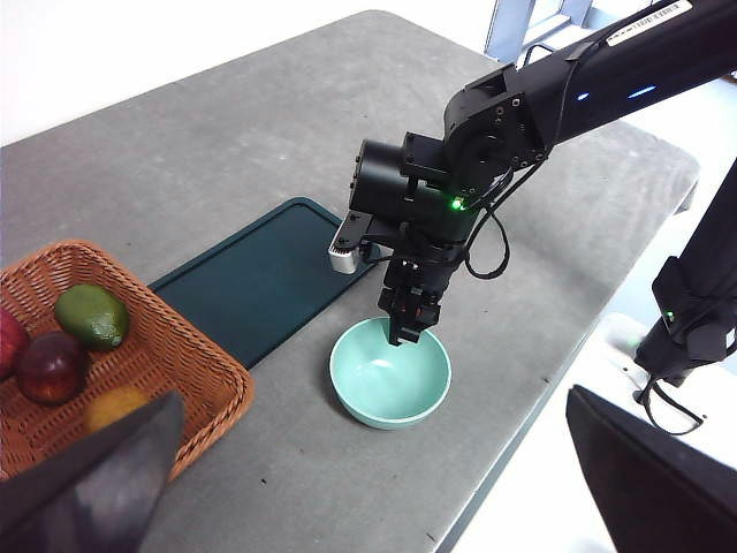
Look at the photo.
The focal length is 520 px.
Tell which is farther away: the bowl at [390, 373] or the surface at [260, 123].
The surface at [260, 123].
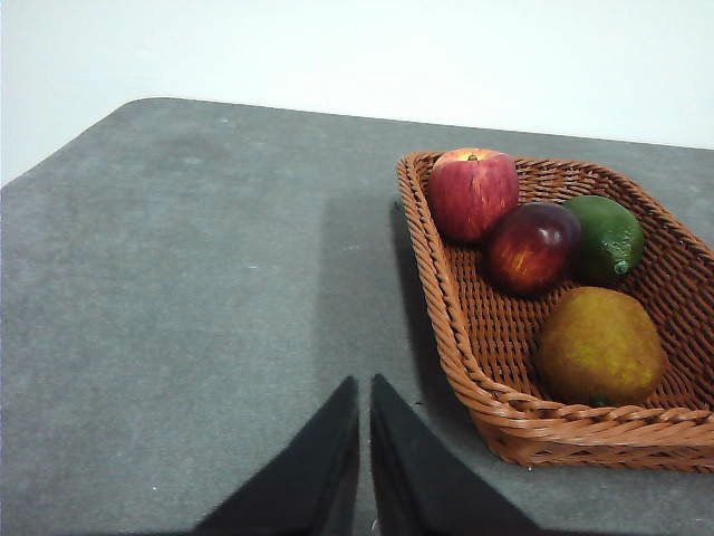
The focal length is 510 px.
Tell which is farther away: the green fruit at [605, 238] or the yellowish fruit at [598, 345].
The green fruit.
